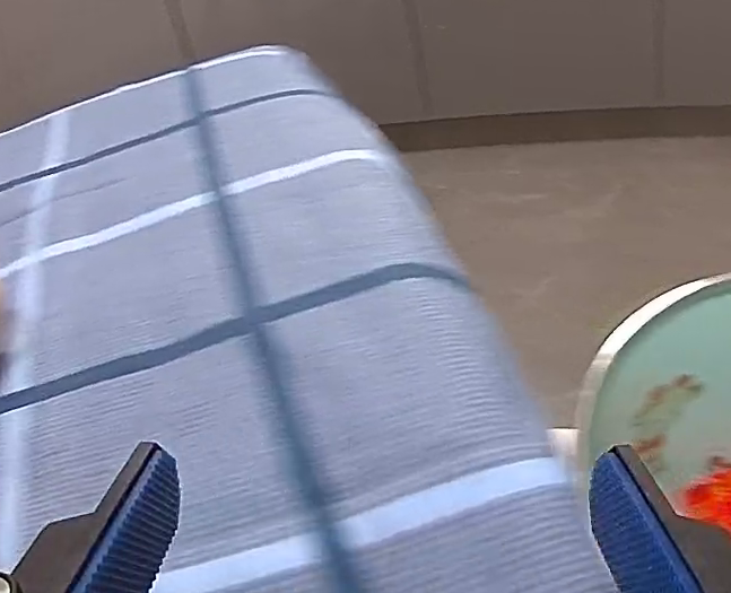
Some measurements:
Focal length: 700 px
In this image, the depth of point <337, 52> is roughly 120.5 centimetres.
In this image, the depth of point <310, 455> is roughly 21.1 centimetres.
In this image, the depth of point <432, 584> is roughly 16.9 centimetres.
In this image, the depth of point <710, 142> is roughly 118.3 centimetres.
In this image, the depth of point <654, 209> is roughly 107.3 centimetres.
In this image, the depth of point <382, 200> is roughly 32.0 centimetres.
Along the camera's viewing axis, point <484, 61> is 117.2 centimetres out.
